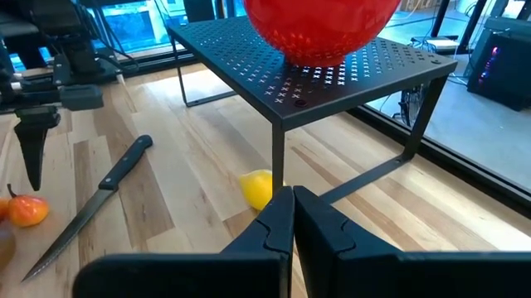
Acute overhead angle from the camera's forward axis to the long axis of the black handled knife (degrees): 12
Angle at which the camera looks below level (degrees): 37
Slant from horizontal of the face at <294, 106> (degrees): 1
